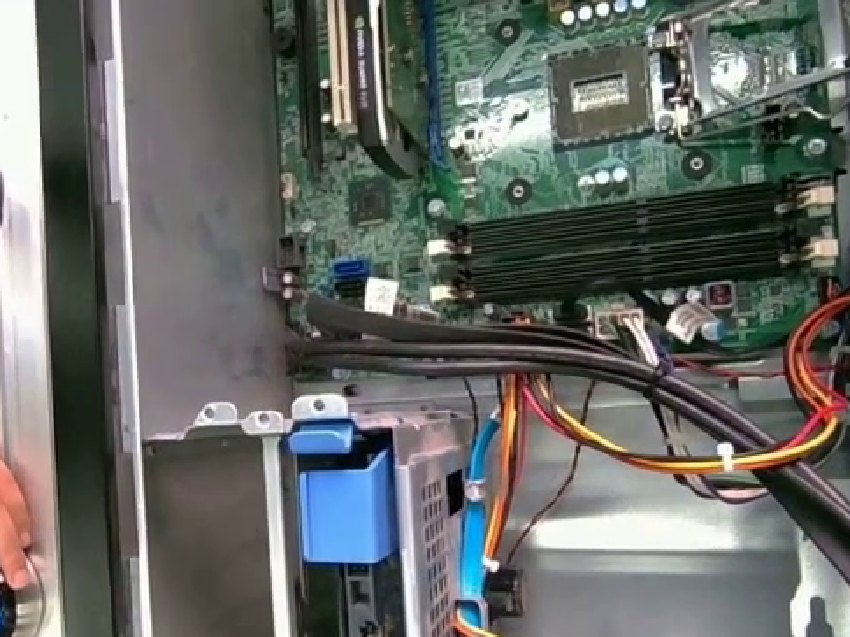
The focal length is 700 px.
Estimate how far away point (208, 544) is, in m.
0.282
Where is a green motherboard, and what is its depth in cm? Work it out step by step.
Location: (525, 83)
Endpoints: (281, 157), (833, 157)
Apparent span = 833 - 281 = 552 px
Actual span: about 24.5 cm
Depth = focal length * actual span / apparent span = 700 * 24.5 / 552 = 31.1 cm
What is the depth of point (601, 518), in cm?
32.2
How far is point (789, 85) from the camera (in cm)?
26.2
